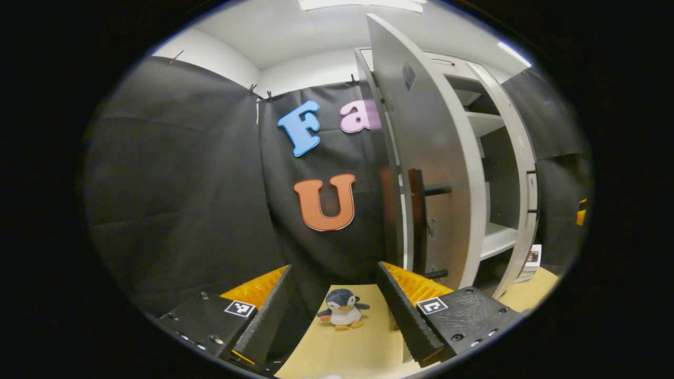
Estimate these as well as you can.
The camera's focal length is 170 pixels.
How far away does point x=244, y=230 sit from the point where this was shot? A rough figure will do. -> It's roughly 27 inches from the lens.
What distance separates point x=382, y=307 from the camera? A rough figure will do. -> Looks like 22 inches.
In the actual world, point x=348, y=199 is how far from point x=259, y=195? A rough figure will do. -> That's roughly 19 inches.
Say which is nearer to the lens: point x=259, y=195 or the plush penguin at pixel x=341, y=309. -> Going with the plush penguin at pixel x=341, y=309.
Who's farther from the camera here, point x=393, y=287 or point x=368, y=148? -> That would be point x=368, y=148.
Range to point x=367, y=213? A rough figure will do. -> About 35 inches.
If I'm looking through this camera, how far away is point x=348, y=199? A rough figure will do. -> Maybe 36 inches.
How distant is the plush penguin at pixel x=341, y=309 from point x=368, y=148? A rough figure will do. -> ~34 inches
